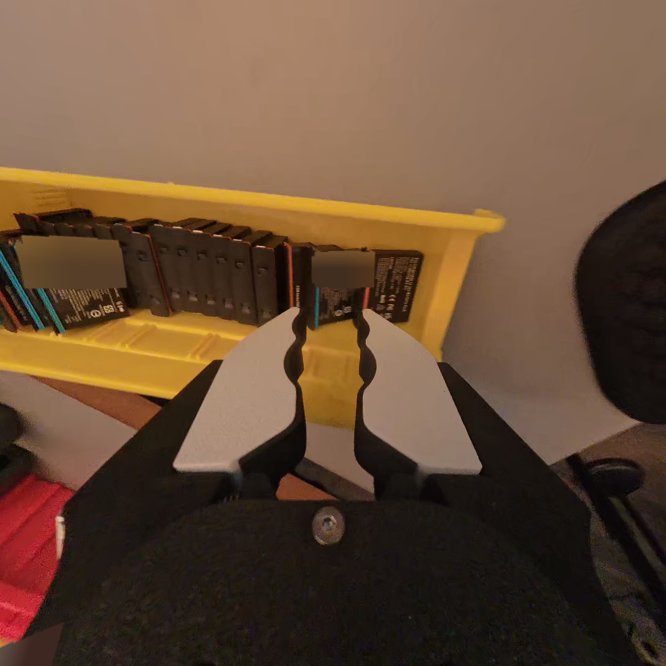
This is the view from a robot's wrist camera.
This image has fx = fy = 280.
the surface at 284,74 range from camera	6.1 inches.
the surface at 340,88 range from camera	6.1 inches.
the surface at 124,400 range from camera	10.6 inches.
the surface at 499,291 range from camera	7.8 inches.
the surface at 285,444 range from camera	2.7 inches.
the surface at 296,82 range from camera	6.2 inches.
